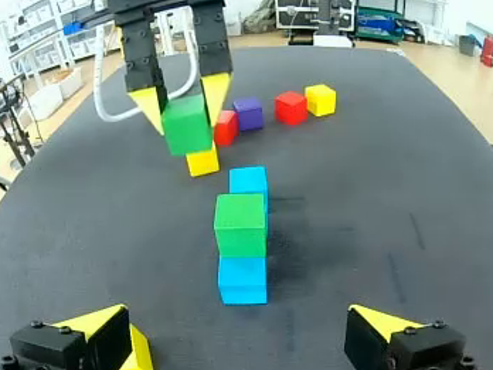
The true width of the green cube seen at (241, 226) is 3 centimetres.
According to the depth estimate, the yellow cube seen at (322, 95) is 35 centimetres from the camera.
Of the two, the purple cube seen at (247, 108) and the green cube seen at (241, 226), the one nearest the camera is the green cube.
